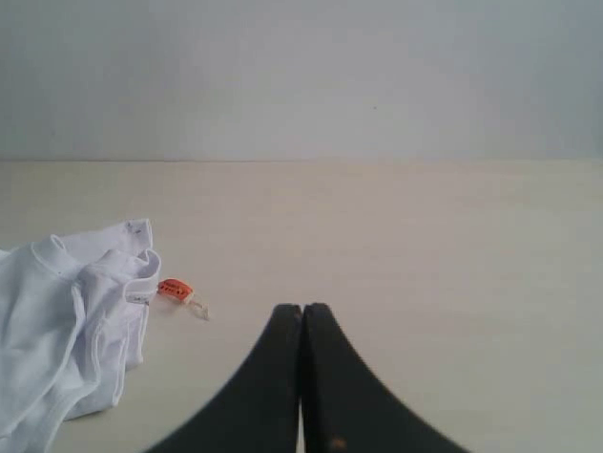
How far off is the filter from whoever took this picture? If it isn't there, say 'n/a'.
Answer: n/a
At which pixel can you see an orange neck tag, and how far away, in m? If it isn't there, say 'n/a'.
Answer: (174,289), 0.426 meters
